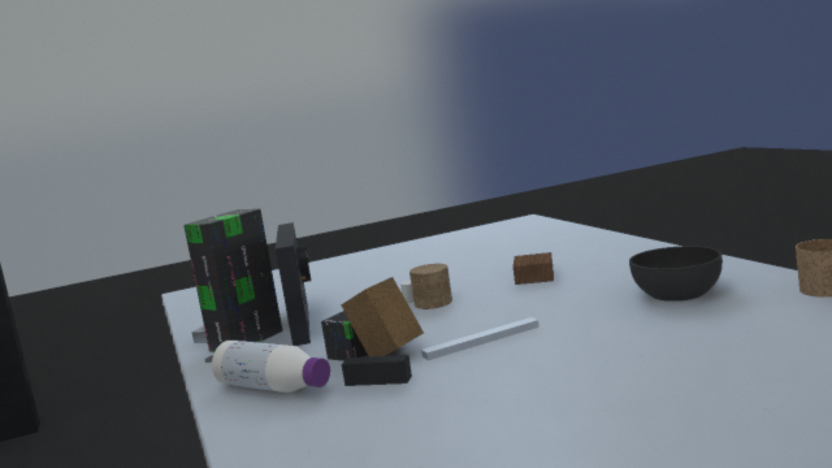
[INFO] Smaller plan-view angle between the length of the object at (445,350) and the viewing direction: 66 degrees
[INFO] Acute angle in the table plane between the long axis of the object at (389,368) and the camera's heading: 74 degrees
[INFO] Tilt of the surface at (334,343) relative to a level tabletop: 90 degrees
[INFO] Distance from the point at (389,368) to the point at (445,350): 0.09 m
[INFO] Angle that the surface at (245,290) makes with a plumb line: 0 degrees
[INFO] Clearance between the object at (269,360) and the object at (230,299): 0.09 m
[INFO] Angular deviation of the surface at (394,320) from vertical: 27 degrees
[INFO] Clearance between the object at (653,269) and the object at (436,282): 0.25 m
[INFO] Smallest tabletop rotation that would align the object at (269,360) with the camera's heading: 54 degrees
